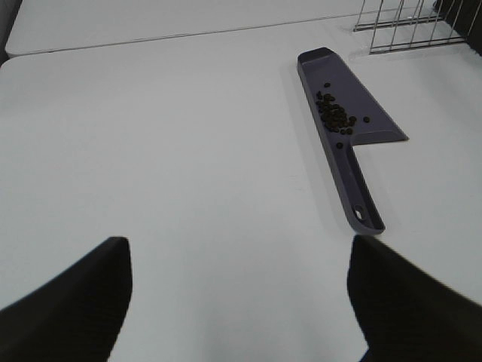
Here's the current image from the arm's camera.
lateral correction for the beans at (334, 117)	Right.
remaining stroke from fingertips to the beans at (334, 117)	41.9 centimeters.
